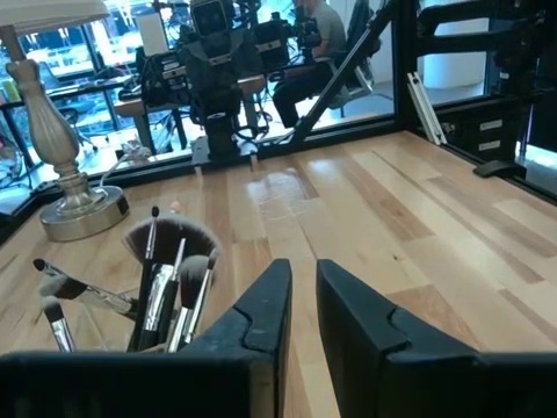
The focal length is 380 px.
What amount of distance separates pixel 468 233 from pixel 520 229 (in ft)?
0.172

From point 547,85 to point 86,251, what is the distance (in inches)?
34.90

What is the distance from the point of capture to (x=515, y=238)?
387 mm

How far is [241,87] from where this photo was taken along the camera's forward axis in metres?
0.625

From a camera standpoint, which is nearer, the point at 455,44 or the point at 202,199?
the point at 202,199

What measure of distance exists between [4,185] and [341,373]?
14.263 ft

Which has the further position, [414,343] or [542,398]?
[414,343]

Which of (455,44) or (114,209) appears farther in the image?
(455,44)

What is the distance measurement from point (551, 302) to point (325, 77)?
54.2cm

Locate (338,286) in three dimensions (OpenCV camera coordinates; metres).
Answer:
(0.014, 0.018, 0.086)

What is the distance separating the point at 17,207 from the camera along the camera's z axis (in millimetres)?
656

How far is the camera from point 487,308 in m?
0.311

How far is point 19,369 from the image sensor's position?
35 mm

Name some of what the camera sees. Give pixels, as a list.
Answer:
- brushes (170, 279)

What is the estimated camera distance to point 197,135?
0.778m

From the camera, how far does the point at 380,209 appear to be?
487mm

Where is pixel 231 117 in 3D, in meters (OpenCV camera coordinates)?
(-0.087, -0.168, 0.694)

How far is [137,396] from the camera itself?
0.036 meters
